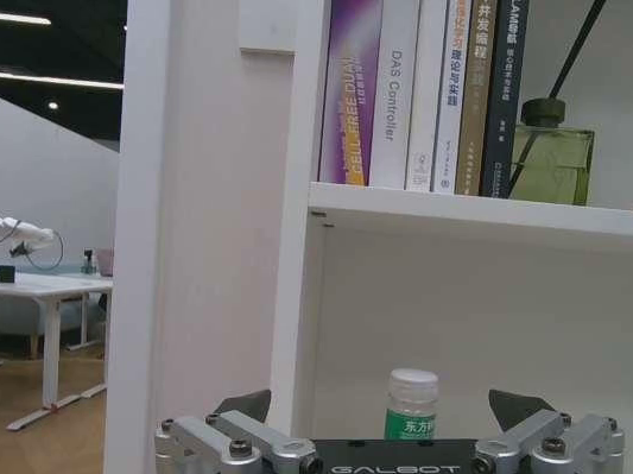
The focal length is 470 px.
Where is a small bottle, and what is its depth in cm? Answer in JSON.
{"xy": [415, 391], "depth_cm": 36.7}
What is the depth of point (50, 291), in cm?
255.8
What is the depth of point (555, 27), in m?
0.563
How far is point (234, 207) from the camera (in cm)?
58.5
